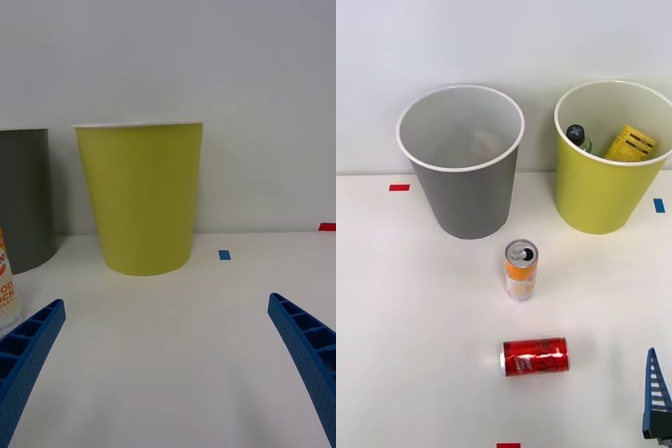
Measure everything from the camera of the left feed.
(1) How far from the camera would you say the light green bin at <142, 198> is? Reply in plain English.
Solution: 38.7cm.
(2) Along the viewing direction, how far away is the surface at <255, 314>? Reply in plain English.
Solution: Maybe 34.4cm.
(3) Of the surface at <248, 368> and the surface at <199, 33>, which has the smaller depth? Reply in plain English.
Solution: The surface at <248, 368> is nearer the lens.
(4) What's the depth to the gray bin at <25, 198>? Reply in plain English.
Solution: 42.9cm from the camera.
